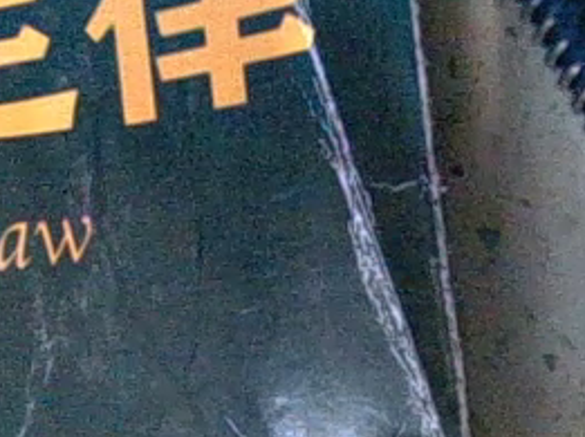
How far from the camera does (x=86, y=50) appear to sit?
0.102 metres

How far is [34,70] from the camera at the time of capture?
4.11 inches

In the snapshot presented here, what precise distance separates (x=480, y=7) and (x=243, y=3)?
0.025m

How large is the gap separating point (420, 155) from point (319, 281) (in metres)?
0.016

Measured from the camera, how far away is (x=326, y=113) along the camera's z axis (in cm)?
8.9

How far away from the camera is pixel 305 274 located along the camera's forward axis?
0.091m

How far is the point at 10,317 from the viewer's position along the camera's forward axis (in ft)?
0.339

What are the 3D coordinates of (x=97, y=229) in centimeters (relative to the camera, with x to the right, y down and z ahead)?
(-2.1, 0.1, 10.1)

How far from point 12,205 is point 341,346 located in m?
0.042

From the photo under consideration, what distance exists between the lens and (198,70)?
0.095m

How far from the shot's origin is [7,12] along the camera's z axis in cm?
10.6

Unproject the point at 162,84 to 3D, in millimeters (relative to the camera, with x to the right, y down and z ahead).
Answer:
(-14, -14, 97)

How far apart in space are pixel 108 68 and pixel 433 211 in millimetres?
39

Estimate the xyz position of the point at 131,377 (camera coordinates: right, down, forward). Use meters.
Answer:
(-0.018, 0.018, 0.099)

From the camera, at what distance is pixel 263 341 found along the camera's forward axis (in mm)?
93

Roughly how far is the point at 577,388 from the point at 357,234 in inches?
1.12

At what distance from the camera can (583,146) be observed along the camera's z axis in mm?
88
